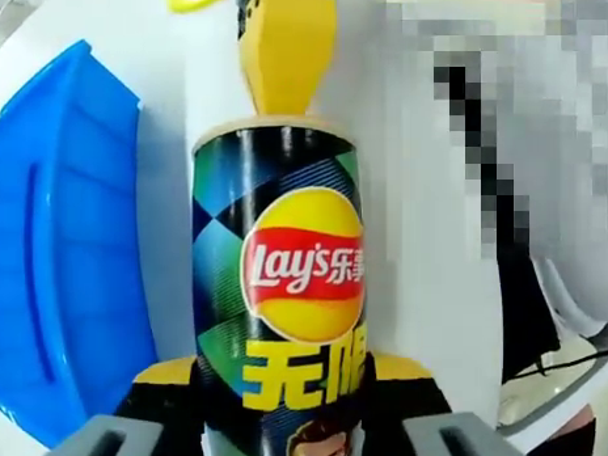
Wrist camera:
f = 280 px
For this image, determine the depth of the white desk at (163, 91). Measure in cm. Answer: 15.9 centimeters.
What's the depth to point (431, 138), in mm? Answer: 141 millimeters.
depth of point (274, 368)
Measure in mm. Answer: 68 millimeters.
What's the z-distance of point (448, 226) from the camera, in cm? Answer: 13.5 centimeters.
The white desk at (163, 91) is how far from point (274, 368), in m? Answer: 0.187 meters.
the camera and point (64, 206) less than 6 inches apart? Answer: Yes.
